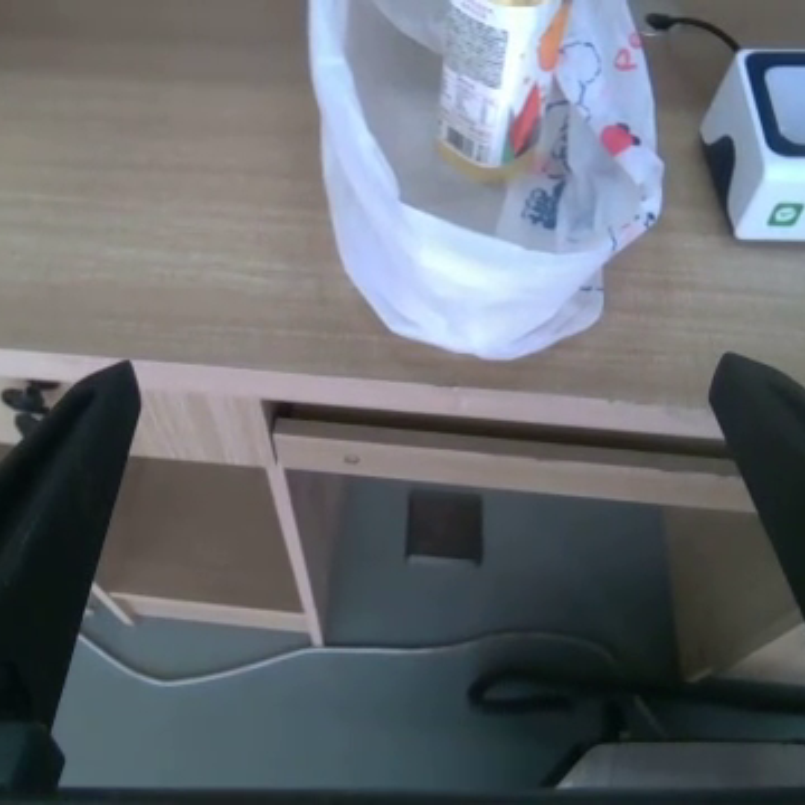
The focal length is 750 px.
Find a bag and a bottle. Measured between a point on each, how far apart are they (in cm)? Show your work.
Bag: at (475, 258), depth ≈ 34.6 cm
Bottle: at (504, 32), depth ≈ 41.4 cm
Offset across the image ≈ 14.5 cm
Depth offset = 41.4 − 34.6 = 6.8 cm
Total distance = √(offset across the image² + depth offset²) = √(14.5² + 6.8²) = 16.0 cm
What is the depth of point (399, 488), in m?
1.191
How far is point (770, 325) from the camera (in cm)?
43.8
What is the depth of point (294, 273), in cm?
46.2
